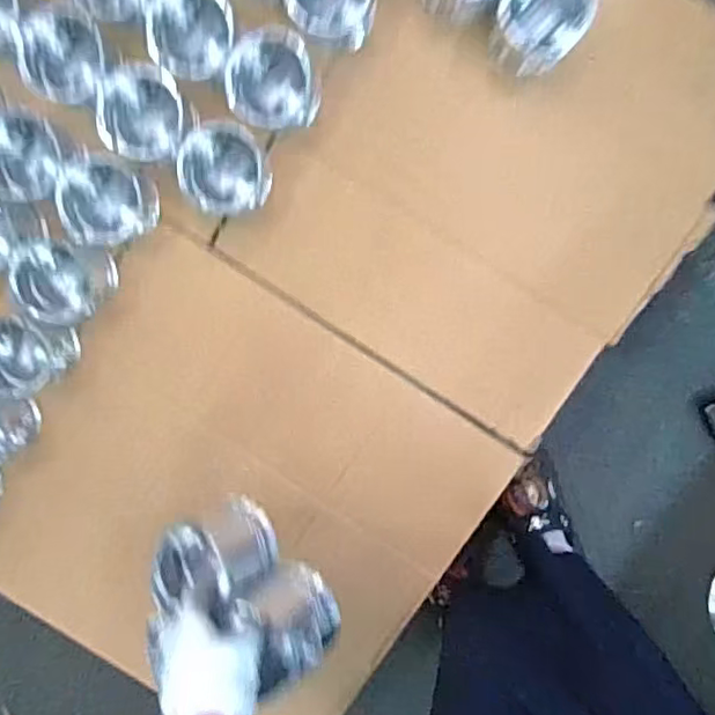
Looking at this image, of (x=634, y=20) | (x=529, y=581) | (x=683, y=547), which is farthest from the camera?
(x=683, y=547)

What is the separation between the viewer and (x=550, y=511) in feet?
3.22

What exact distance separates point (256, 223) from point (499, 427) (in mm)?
389

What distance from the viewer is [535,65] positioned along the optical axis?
71.9cm

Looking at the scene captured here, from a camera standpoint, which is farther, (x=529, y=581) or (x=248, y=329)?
(x=529, y=581)

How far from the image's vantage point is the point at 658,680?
0.63m

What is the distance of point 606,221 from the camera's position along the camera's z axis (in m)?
0.80

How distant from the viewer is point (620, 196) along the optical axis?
79.3cm

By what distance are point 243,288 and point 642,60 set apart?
0.53m

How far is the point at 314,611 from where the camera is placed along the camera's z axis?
2.002 feet

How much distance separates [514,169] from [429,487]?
15.69 inches

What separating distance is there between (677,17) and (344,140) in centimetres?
39.0

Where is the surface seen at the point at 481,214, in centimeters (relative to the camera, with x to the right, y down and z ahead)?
(14.6, -16.8, 78.7)

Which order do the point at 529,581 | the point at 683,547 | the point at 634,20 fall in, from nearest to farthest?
the point at 634,20 → the point at 529,581 → the point at 683,547

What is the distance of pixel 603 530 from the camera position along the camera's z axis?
1.07 metres

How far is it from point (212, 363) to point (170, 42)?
0.37m

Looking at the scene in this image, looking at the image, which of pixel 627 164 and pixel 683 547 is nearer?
pixel 627 164

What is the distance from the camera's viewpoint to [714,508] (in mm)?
1049

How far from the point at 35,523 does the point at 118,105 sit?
535mm

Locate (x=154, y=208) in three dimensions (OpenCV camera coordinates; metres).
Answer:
(-0.246, -0.180, 0.809)

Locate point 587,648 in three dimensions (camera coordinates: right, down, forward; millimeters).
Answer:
(225, 285, 656)

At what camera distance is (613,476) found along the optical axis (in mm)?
1072
